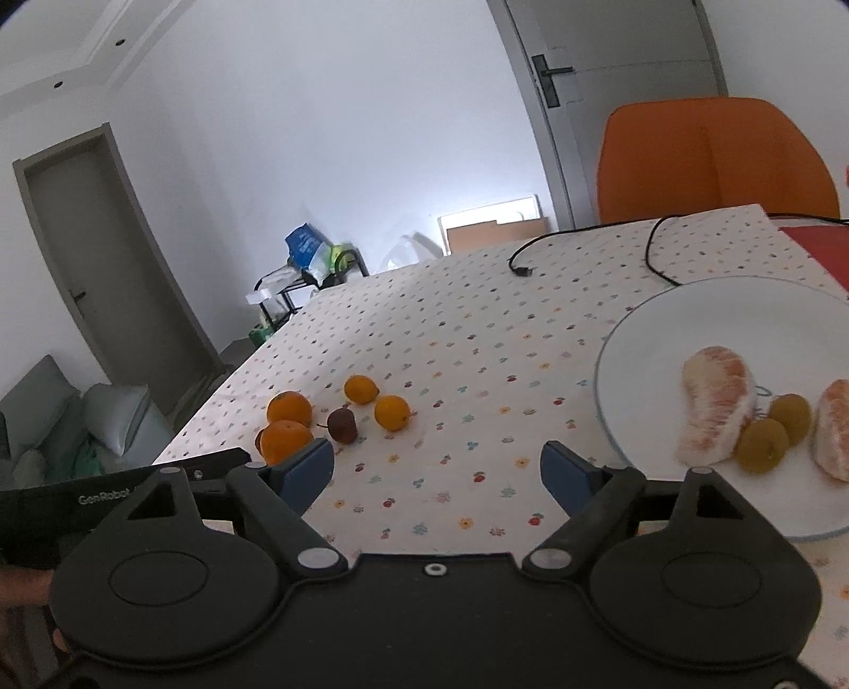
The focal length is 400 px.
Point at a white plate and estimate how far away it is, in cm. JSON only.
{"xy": [688, 324], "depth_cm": 22.8}
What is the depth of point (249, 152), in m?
1.795
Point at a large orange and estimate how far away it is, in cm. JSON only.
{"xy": [290, 405], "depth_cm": 30.8}
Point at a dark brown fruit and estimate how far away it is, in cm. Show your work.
Pixel: (340, 422)
Opposite edges: (337, 408), (346, 444)
Span in the image = sqrt((346 - 337)^2 + (444 - 408)^2) = 37 px
Real span ≈ 2.7 cm
Depth = focal length * real span / span in the image = 400 * 2.7 / 37 = 29.2 cm
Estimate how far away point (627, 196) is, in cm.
55.4
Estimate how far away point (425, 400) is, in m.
0.300
